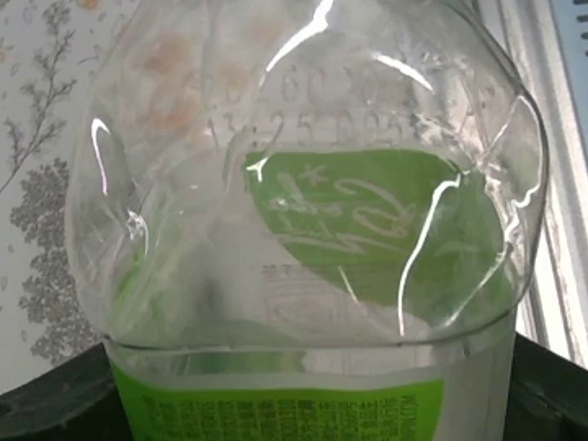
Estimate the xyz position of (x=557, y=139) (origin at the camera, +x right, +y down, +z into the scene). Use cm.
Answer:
(14.7, -4.5, 34.8)

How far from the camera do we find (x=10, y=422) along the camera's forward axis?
0.072 meters

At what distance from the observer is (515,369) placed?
9.2 centimetres

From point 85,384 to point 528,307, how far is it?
0.940 ft

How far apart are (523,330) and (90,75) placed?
28.8 cm

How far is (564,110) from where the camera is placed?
35.1 centimetres

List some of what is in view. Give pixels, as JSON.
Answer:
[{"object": "green-labelled bottle", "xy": [312, 311]}]

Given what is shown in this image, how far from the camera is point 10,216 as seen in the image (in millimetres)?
376

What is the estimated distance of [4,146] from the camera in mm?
386

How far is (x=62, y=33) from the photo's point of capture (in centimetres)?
39.7

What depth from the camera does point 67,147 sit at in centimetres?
38.1

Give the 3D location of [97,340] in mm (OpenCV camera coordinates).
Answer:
(-107, 66, 355)

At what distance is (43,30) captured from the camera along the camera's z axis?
0.399m
